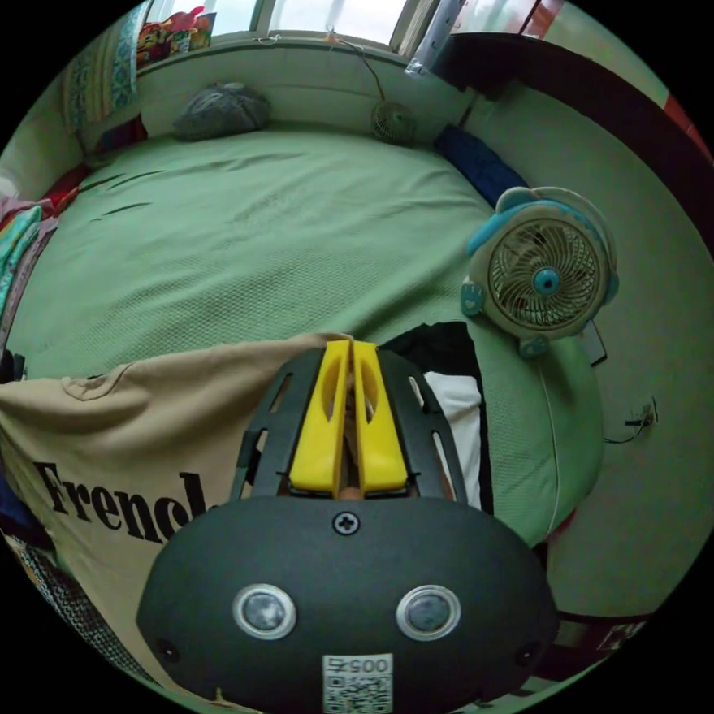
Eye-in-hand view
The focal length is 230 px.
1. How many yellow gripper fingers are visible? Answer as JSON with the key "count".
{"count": 2}
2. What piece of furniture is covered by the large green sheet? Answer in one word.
Bed
3. How much distance separates the camera from the small fan near (543,273) (cm)? Tell me briefly.
Around 29.5cm.
4. What depth would a depth sensor at the camera report for point (489,442) (cm)? Tell me briefly.
Point (489,442) sits about 33.8cm away.
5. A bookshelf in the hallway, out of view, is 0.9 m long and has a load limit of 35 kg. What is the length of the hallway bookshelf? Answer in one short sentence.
The hallway bookshelf is 0.9 m long.
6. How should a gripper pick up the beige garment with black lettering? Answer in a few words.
Pinch a fold and lift gently.
7. how far is point (489,442) from the small fan near (543,273) in real life
I need it in cm. Tell me briefly.
Best guess: 30.7cm.
